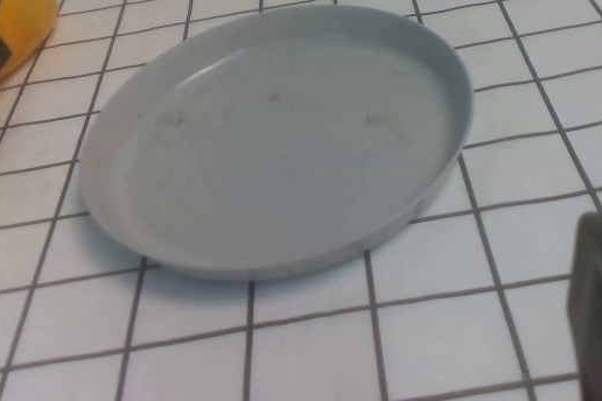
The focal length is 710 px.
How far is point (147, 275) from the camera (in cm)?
32.0
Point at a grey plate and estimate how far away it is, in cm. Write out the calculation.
Location: (280, 146)
Edges: (82, 193), (472, 95)
Size in pixels = √((472 - 82)² + (193 - 95)²) = 402 px
Physical size ≈ 19.4 cm
Distance = focal length · physical size / size in pixels = 710 · 19.4 / 402 = 34.3 cm
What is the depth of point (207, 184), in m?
0.35
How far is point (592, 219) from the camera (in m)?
0.11
